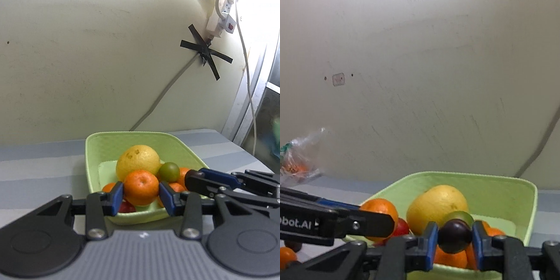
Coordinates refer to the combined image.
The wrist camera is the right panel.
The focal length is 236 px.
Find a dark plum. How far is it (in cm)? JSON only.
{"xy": [455, 235], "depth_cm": 13.6}
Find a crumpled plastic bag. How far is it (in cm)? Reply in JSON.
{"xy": [284, 161], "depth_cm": 45.5}
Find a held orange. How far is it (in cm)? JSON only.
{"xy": [380, 205], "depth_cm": 19.1}
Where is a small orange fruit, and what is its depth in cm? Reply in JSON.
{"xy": [284, 257], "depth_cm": 19.7}
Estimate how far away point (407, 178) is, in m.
0.307
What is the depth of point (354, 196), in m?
0.391
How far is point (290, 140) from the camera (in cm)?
50.8
